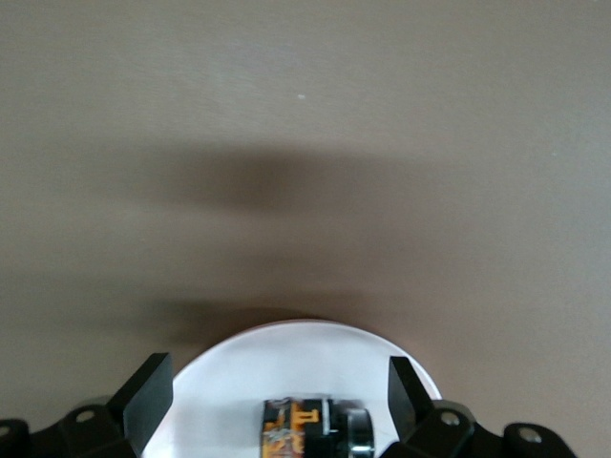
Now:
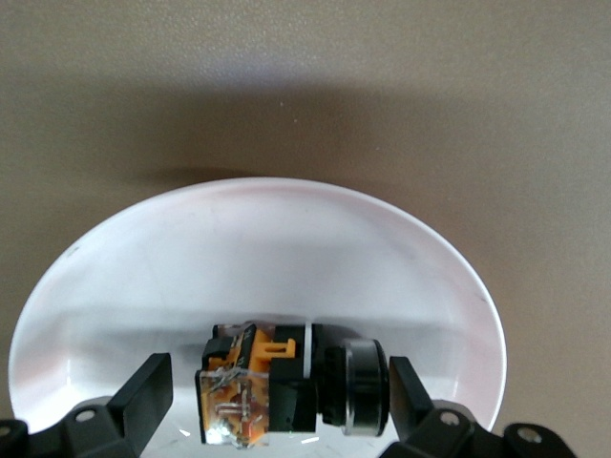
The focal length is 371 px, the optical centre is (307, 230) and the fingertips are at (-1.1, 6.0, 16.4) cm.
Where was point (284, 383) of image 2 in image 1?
[312, 438]
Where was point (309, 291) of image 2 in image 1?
[323, 377]
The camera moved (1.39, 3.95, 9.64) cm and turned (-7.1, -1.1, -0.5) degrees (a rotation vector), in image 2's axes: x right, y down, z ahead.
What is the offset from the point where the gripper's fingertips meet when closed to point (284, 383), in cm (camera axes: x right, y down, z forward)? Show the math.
Same point in image 1: (312, 438)
Lens distortion: small
Without the rotation = (312, 438) rotated by (7.1, 1.1, 0.5) degrees = (317, 381)
Shift in x = 317 - 284 = 33 px
Pixels from centre = 317 - 307 = 10 px
Depth = (focal length × move right - pixels from centre × move ahead) / shift = (371 × 1.39 - 10 × 9.64) / 33 = (515.69 - 96.4) / 33 = 419.29 / 33 = 12.7 cm
Right of the camera = (x - centre x) × depth / focal length = (284 - 307) × 12.7 / 371 = -0.8 cm
Down from the camera = (y - centre y) × depth / focal length = (383 - 230) × 12.7 / 371 = 5.2 cm
Offset = (right, down, depth) - fingertips = (-0.8, 5.2, 12.7) - (-1.1, 6.0, 16.4) = (0.3, -0.8, -3.7) cm
Between the fingers? maybe
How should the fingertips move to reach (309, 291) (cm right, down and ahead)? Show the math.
Same point in image 1: (323, 377)
Lens distortion: small, but the point shifts too little to triangulate reliably
Estimated depth ≈ 14.4 cm
Right of the camera = (x - centre x) × depth / focal length = (309 - 307) × 14.4 / 371 = 0.1 cm
Down from the camera = (y - centre y) × depth / focal length = (291 - 230) × 14.4 / 371 = 2.4 cm
Offset = (right, down, depth) - fingertips = (0.1, 2.4, 14.4) - (-1.1, 6.0, 16.4) = (1.2, -3.6, -2.0) cm
Between the fingers? no
